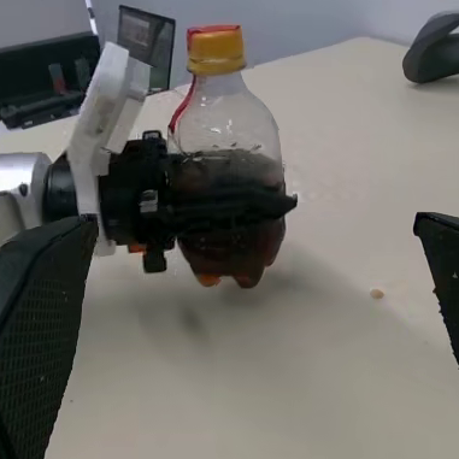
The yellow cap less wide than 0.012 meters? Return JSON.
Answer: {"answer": false}
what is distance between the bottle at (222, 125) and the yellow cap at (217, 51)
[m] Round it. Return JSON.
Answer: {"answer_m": 0.04}
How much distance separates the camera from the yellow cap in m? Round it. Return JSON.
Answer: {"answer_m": 0.25}
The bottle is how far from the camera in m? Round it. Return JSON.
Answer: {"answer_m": 0.27}
